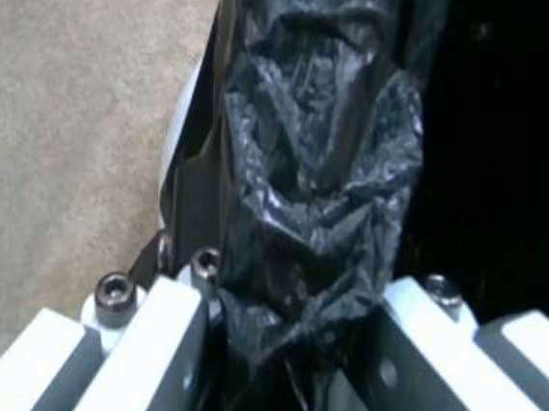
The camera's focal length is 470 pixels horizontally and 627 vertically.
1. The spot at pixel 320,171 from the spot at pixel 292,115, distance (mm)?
9 millimeters
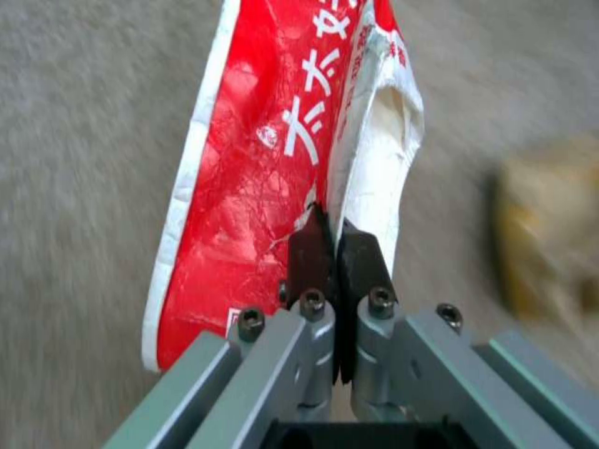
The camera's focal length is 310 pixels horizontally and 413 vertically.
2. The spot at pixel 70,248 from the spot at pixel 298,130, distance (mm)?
116 millimeters
